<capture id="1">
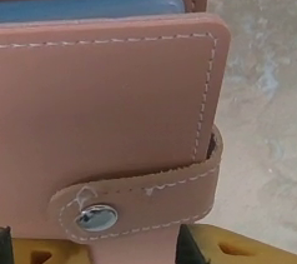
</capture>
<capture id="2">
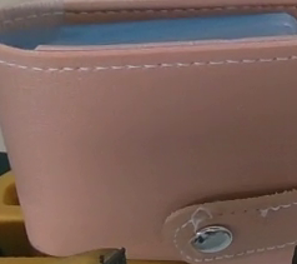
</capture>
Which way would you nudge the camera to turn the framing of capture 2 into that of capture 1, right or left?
right
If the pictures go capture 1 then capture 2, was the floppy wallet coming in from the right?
no
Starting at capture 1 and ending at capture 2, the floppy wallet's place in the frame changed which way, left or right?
right
